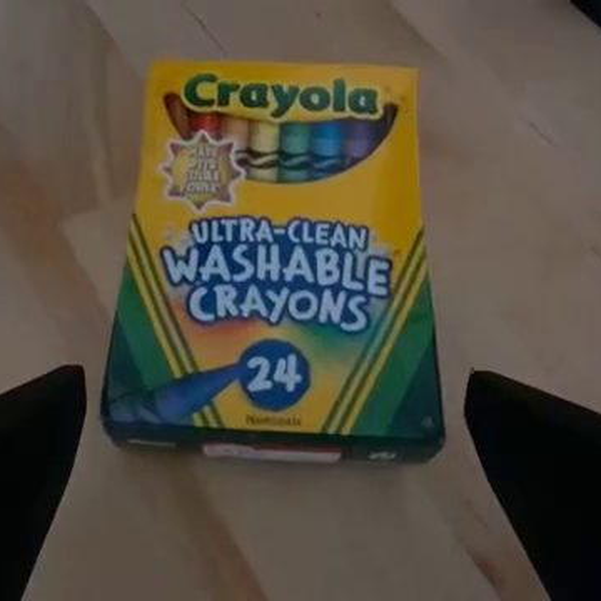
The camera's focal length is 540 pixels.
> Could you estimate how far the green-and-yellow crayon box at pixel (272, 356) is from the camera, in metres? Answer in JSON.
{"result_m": 0.115}
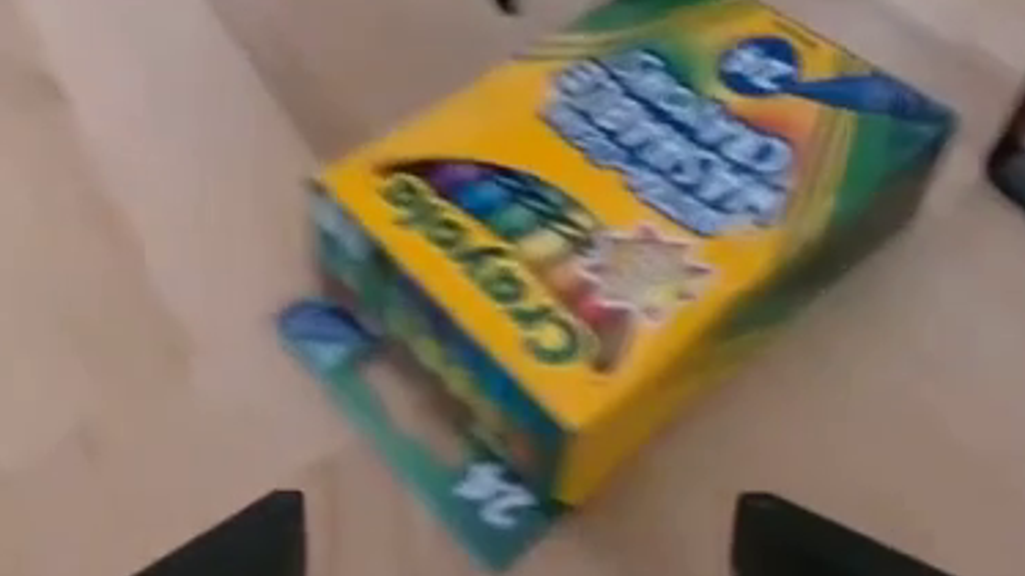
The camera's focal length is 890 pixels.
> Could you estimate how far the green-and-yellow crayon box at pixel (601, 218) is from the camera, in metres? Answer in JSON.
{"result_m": 0.171}
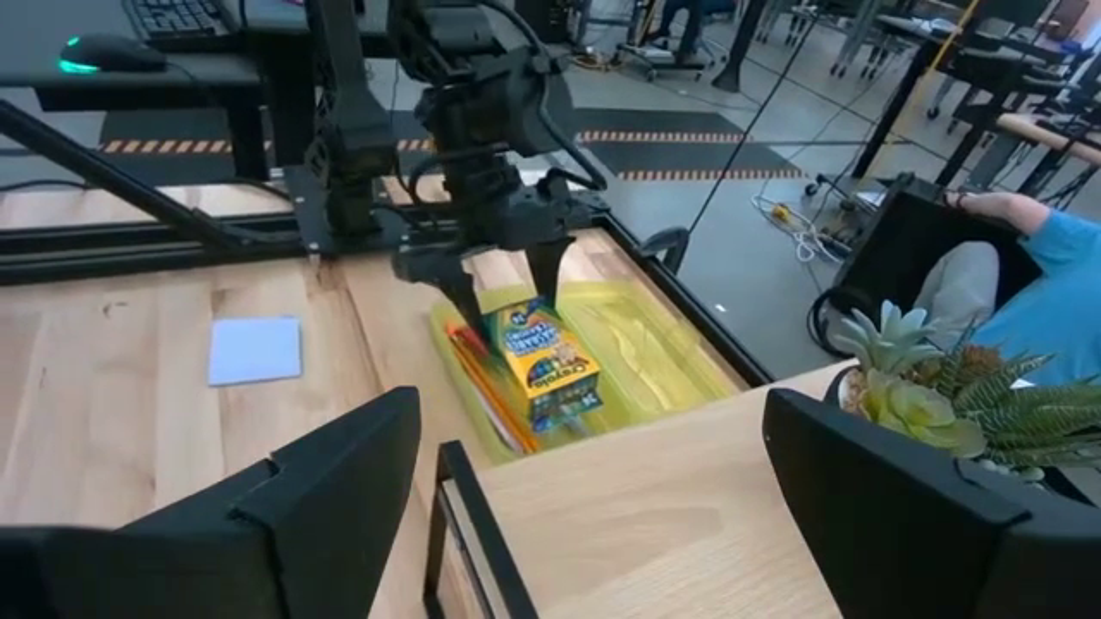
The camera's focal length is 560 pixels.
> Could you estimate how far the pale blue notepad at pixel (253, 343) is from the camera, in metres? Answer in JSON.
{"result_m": 0.546}
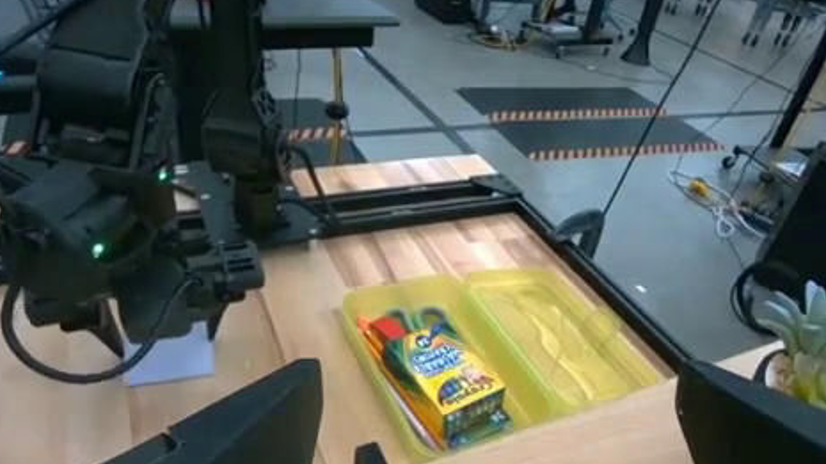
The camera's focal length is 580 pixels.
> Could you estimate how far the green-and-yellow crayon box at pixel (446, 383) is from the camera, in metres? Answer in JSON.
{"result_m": 0.520}
